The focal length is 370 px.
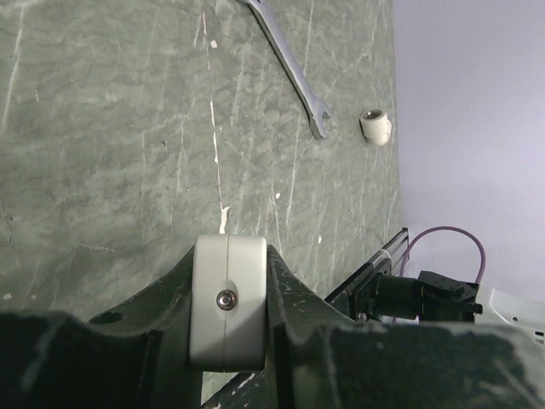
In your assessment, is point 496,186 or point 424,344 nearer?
point 424,344

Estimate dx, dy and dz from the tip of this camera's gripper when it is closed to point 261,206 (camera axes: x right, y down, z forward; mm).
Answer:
(3, -17, 173)

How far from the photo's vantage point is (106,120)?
19.1cm

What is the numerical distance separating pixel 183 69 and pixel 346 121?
1.012 feet

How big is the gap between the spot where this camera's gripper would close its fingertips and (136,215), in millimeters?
89

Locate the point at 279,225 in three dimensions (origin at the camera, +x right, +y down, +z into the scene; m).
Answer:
(0.006, 0.020, 0.348)

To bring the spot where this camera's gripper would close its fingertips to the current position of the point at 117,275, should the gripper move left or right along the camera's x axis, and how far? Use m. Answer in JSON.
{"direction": "left", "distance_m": 0.071}

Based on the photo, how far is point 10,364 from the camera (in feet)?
0.104

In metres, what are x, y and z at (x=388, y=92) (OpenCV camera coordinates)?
(0.219, -0.212, 0.708)

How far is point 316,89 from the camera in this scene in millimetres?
425

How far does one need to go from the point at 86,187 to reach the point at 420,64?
75.1 centimetres

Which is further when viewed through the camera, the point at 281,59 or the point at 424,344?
the point at 281,59

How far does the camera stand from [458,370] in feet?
0.107

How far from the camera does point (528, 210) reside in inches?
27.45

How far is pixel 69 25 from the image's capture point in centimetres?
17.4

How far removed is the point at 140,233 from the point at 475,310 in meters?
0.446

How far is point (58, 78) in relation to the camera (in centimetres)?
16.9

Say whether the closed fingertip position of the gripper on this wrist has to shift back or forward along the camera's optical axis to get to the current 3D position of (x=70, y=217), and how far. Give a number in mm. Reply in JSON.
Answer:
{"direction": "forward", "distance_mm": 25}

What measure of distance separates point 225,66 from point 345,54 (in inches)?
11.11

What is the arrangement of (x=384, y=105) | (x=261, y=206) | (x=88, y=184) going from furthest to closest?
(x=384, y=105)
(x=261, y=206)
(x=88, y=184)

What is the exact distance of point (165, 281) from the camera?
0.098 metres

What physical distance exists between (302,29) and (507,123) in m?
0.500

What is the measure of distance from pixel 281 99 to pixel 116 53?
0.184 m

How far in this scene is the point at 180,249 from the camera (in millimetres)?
237

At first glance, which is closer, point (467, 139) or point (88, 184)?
point (88, 184)

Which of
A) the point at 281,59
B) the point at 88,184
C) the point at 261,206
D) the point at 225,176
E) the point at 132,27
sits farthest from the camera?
the point at 281,59

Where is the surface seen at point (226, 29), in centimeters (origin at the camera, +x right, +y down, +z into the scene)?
(-3.5, -13.5, 28.2)
